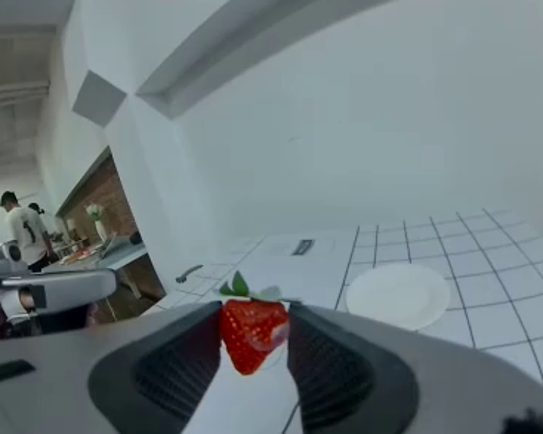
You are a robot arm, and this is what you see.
When the spot at pixel (x=185, y=141) and the strawberry located at (x=252, y=336) are compared by distance to the camera, the closer is the strawberry located at (x=252, y=336).
The estimated depth of the spot at pixel (x=280, y=24) from the camera is 21 inches.
Looking at the spot at pixel (x=457, y=137) and the spot at pixel (x=335, y=211), the camera sits closer to the spot at pixel (x=457, y=137).
Judging by eye, the spot at pixel (x=230, y=276) is 22 inches from the camera.
Measured point to point, the strawberry located at (x=252, y=336) and the spot at pixel (x=457, y=137) are 26 inches apart.
Along the camera's viewing axis, the spot at pixel (x=241, y=58) is 26 inches out.
The scene depth at the spot at pixel (x=305, y=76) is 23 inches.
